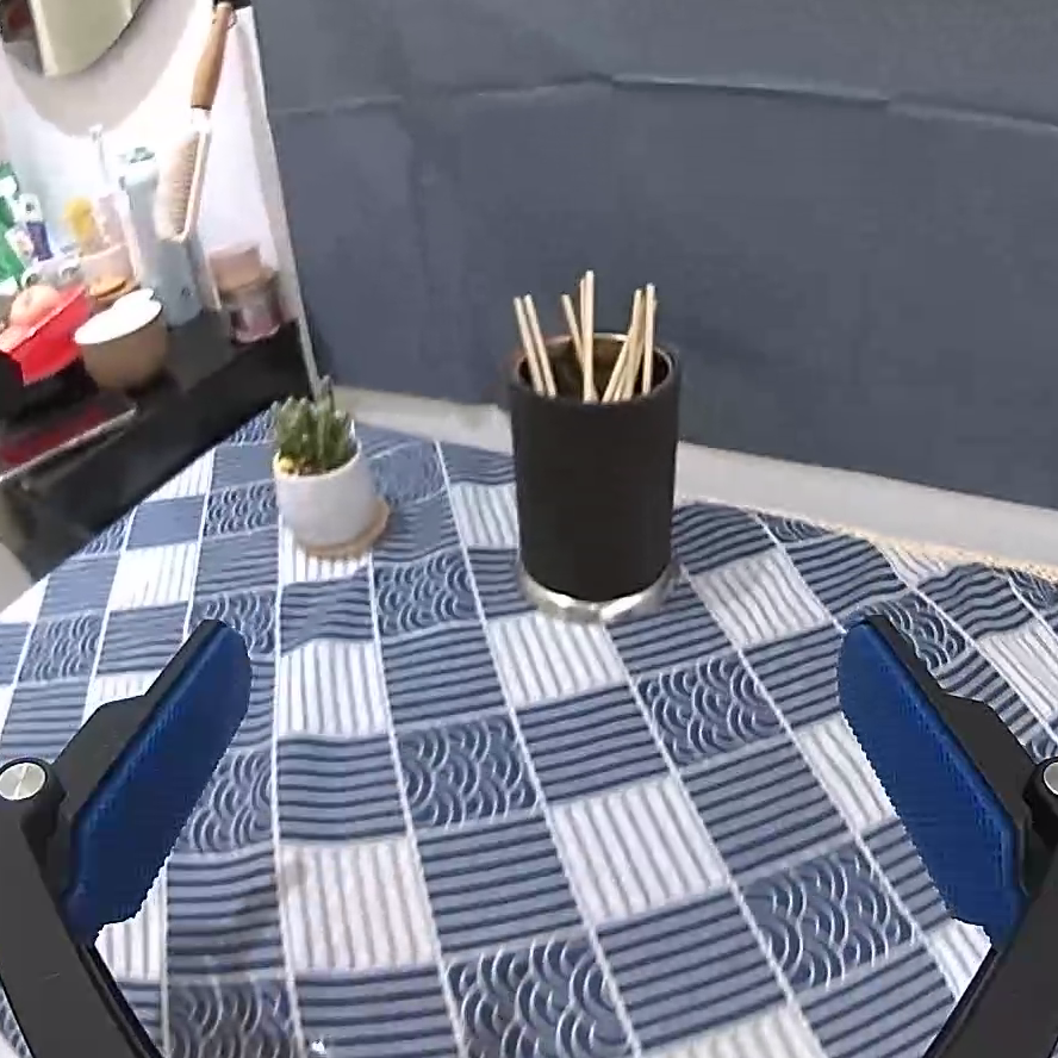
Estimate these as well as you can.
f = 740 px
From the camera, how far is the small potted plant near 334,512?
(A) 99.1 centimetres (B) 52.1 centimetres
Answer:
B
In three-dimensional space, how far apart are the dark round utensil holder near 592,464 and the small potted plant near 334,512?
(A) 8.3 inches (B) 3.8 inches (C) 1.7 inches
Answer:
A
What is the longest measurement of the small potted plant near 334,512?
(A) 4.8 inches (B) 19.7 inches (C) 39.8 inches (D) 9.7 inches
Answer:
A
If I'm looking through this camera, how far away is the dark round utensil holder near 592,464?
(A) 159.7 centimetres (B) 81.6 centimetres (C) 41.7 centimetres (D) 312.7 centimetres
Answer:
C
